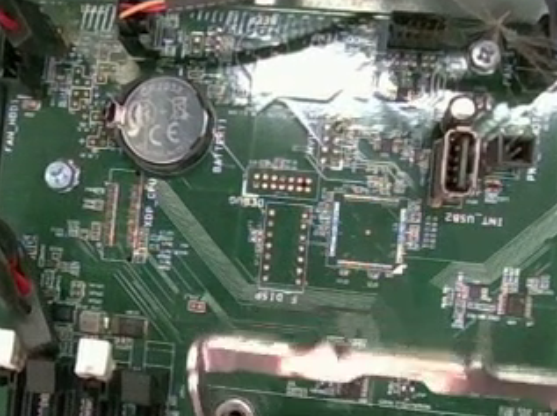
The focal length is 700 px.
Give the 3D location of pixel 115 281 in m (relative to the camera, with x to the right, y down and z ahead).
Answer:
(-0.038, 0.017, 0.158)

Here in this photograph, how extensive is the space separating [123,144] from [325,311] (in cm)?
5.9

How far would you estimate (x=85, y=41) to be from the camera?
16.1cm

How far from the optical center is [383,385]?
0.513 feet

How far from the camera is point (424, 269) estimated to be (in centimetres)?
15.9

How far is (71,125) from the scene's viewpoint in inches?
6.31

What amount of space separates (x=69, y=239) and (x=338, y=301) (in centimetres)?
6.3

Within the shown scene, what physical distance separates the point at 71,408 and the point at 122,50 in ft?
0.268

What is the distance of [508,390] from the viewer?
0.510 feet

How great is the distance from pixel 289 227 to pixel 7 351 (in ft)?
0.220

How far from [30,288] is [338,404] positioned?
0.072 metres

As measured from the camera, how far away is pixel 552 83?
16.0cm

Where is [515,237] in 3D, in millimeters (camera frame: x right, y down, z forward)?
(53, 7, 159)

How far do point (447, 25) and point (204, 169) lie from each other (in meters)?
0.061

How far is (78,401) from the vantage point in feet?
0.494

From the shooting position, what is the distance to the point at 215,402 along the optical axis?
15.6 centimetres

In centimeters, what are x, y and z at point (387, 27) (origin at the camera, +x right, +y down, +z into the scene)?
(2.4, -4.0, 16.2)

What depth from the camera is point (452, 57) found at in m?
0.162
